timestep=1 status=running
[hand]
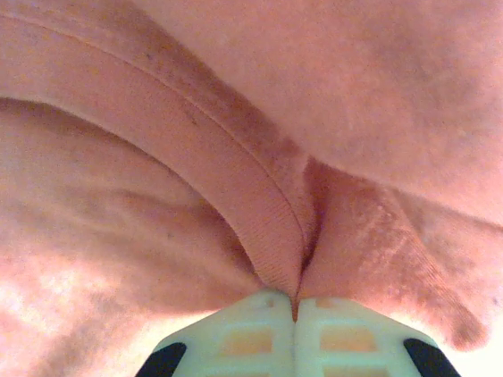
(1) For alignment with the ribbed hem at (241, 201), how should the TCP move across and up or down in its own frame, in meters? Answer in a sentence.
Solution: You'd go 0.013 m left and 0.029 m up.
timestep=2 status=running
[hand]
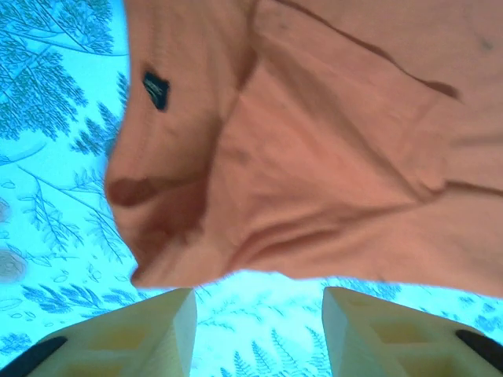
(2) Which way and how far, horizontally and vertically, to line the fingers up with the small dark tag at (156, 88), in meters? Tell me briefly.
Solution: 0.059 m left and 0.047 m up, then it's aligned.
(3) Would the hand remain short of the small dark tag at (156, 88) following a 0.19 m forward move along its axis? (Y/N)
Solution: N.
